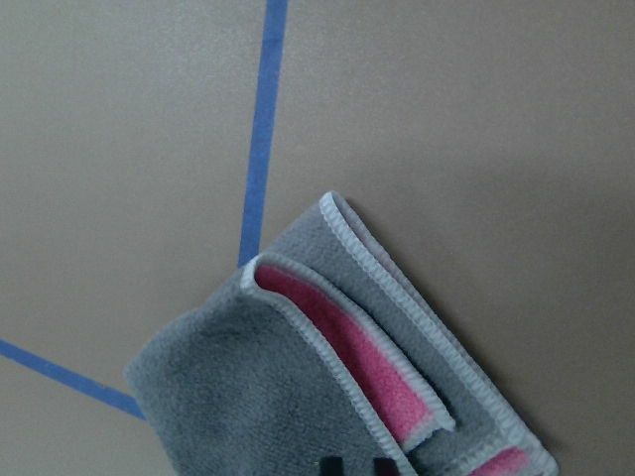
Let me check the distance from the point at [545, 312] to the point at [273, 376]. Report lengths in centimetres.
10cm

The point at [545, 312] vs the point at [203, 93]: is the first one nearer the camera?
Yes

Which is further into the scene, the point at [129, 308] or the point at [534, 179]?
The point at [129, 308]

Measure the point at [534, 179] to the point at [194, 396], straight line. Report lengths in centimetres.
15cm

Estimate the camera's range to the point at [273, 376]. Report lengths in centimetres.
17cm

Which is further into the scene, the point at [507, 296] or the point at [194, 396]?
The point at [194, 396]

